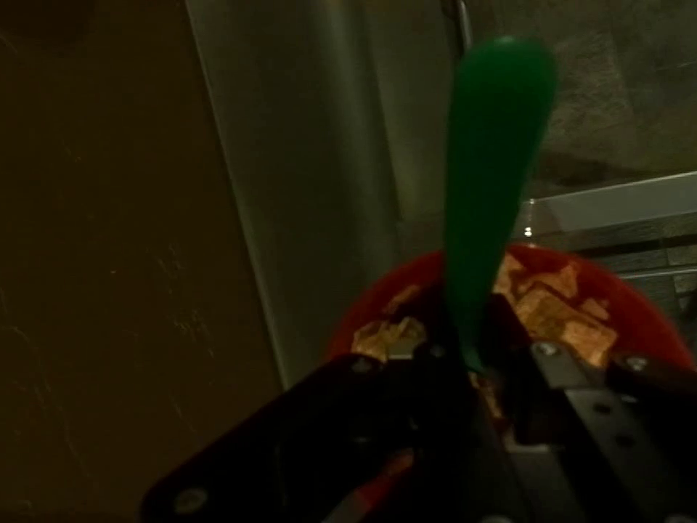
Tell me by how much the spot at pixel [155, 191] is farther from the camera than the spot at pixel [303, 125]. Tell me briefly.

68 millimeters, approximately.

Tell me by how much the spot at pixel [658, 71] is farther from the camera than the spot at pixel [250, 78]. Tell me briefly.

587 millimeters, approximately.

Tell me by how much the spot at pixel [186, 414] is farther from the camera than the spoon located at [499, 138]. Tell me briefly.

158 millimeters, approximately.

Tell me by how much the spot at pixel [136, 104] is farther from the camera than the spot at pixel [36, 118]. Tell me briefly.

40 millimeters, approximately.

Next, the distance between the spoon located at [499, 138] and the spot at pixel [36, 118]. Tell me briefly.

Somewhere around 227 millimeters.

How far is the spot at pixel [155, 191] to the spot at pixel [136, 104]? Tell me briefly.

They're about 48 millimeters apart.

